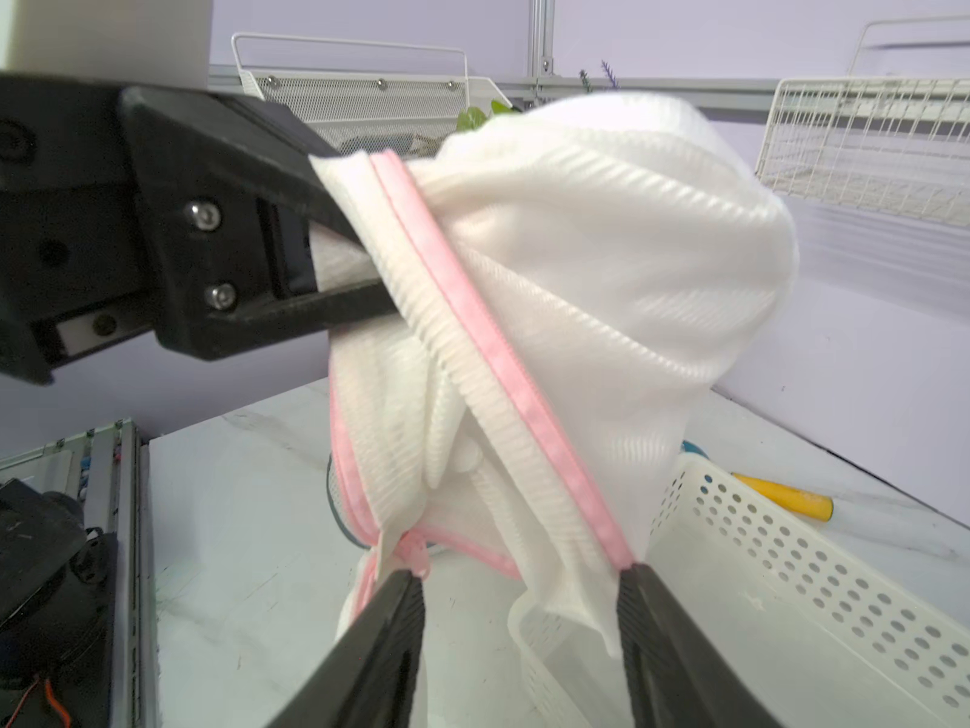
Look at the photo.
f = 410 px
how to center the jaws on the basket at (841, 650)? left or right, up or down, how much
Reply in plain English.
Answer: For a straight-on approach to the basket at (841, 650), shift the end effector 27.7 cm to the right and 28.0 cm down.
Would moving the gripper 20 cm in its pointing direction leave it still before the basket at (841, 650)?
Answer: no
